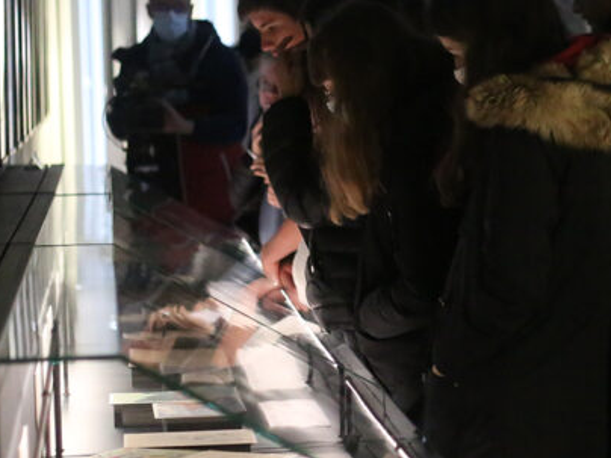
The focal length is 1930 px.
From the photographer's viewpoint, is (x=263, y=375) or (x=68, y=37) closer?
(x=263, y=375)

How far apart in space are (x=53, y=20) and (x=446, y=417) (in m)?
10.5

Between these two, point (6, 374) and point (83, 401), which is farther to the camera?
point (83, 401)

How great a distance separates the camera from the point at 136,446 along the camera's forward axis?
95.7 inches

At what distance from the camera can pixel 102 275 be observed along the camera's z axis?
7.55 ft

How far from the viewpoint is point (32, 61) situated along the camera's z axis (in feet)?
28.9

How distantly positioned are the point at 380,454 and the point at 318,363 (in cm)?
26

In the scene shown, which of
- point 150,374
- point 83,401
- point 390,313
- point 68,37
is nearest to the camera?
point 150,374

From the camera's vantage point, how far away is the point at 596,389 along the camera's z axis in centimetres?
307

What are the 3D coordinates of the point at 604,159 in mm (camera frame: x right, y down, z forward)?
(469, -110, 3024)

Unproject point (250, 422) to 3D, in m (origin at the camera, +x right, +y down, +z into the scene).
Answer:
(-0.05, 0.17, 1.69)

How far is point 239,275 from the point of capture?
9.91 feet

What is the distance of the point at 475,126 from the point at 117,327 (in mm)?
1288

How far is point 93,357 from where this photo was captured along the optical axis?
166 cm

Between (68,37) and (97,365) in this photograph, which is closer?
(97,365)

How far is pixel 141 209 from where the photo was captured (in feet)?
13.0

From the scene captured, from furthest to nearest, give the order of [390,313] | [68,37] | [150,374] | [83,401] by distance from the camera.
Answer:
[68,37], [390,313], [83,401], [150,374]

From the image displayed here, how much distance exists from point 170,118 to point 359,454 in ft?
22.0

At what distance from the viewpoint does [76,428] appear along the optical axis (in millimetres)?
2393

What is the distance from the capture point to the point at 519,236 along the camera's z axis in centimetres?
293

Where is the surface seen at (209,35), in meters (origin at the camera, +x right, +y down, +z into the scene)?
(-0.41, -0.84, 8.55)

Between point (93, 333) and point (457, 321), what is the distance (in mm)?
1270

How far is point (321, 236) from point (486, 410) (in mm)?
788
